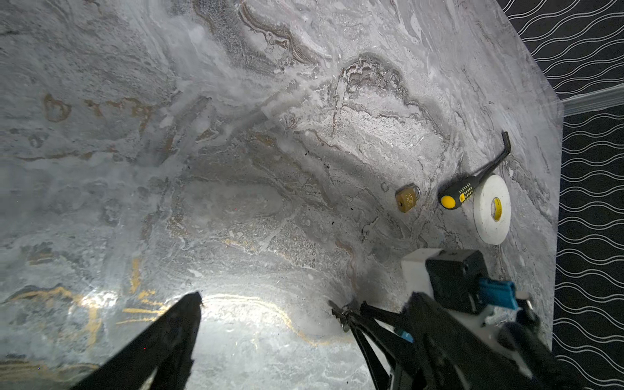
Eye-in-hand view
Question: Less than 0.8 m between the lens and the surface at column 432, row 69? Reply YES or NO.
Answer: YES

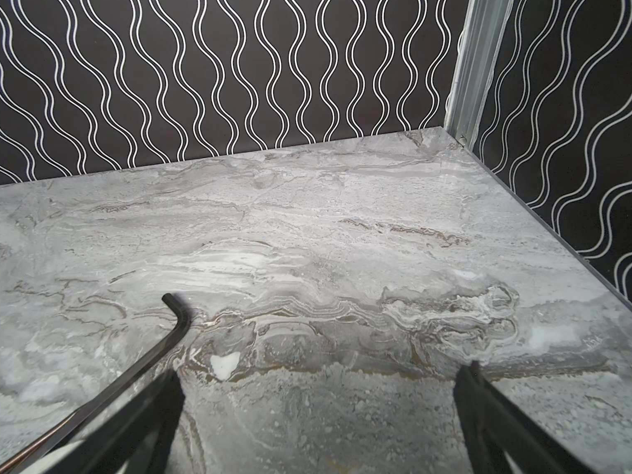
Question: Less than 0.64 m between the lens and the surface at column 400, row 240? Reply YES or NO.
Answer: YES

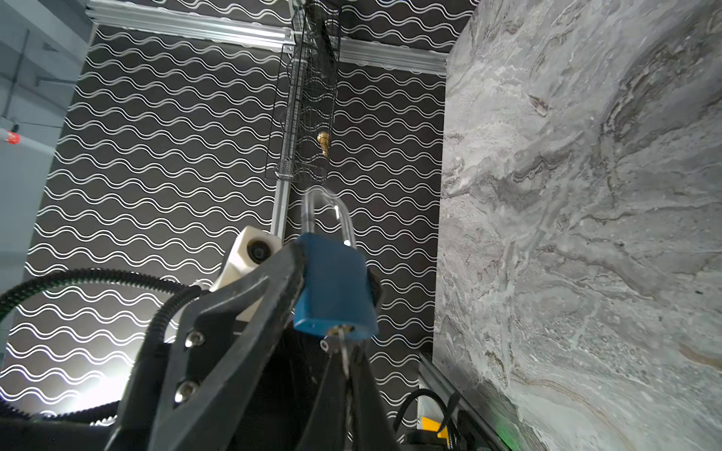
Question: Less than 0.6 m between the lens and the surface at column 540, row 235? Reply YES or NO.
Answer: YES

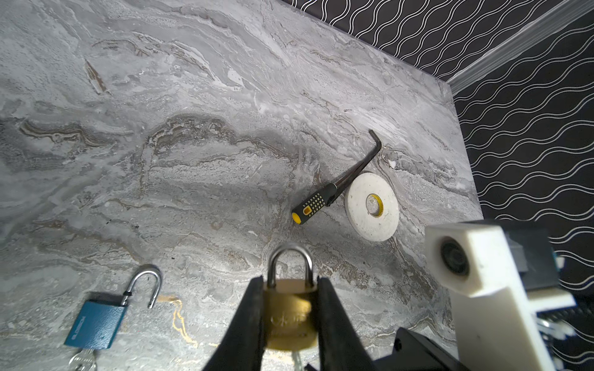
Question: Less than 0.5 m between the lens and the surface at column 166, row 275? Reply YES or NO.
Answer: YES

